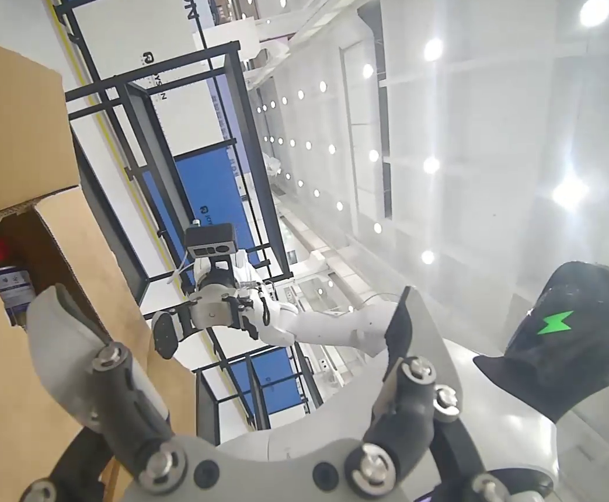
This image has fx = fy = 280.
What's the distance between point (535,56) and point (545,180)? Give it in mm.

1564

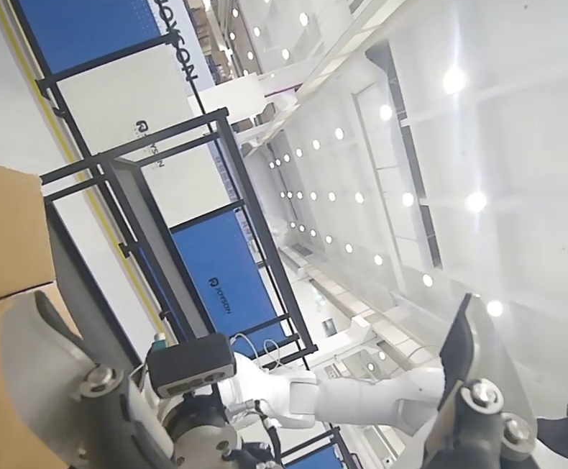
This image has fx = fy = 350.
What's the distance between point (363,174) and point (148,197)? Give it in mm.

5794

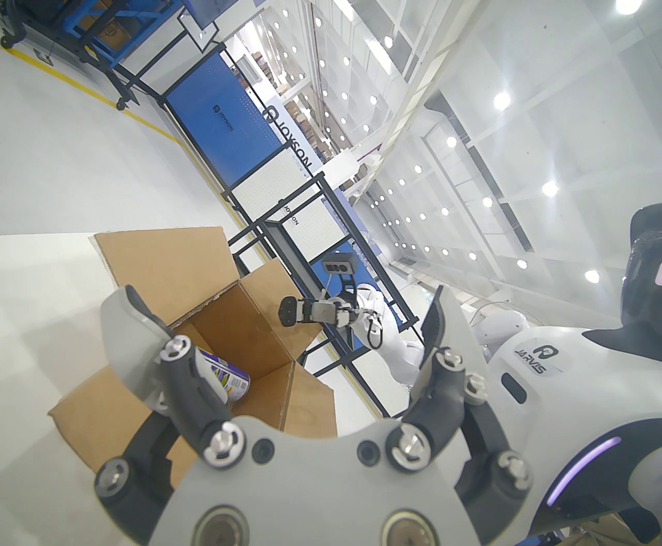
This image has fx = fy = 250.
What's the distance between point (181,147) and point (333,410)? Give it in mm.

3448

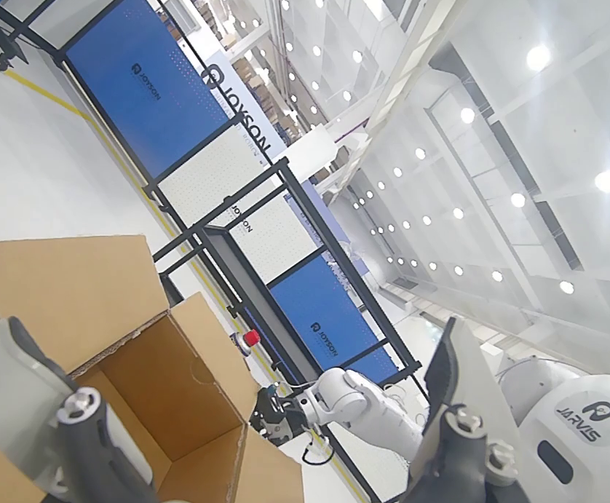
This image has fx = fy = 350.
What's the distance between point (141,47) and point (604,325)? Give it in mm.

7045

